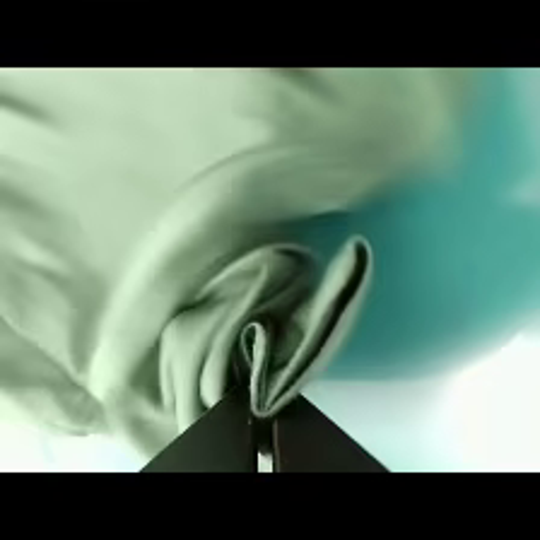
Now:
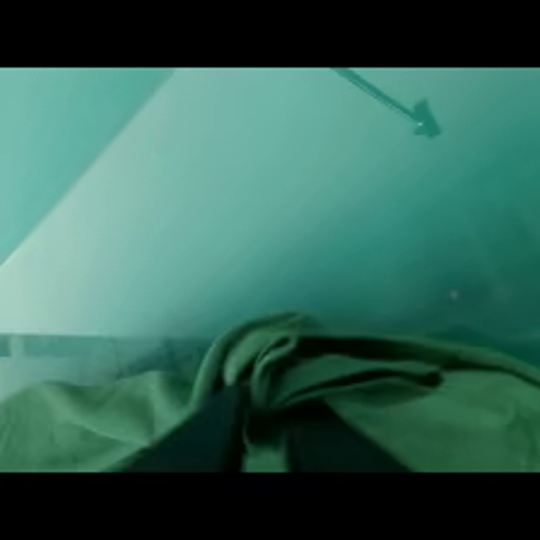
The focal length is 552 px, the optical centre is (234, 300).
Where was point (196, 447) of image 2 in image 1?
on the gripper
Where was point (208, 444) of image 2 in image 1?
on the gripper
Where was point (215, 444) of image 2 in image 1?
on the gripper
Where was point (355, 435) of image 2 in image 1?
on the gripper
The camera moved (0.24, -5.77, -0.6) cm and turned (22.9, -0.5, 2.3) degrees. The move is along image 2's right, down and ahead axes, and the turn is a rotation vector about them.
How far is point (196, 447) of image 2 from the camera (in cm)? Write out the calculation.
In image 1: it moves with the camera, so can't triangulate
Depth ≈ 11.5 cm
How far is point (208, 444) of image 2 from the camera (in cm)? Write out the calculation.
In image 1: it moves with the camera, so can't triangulate
Depth ≈ 11.7 cm
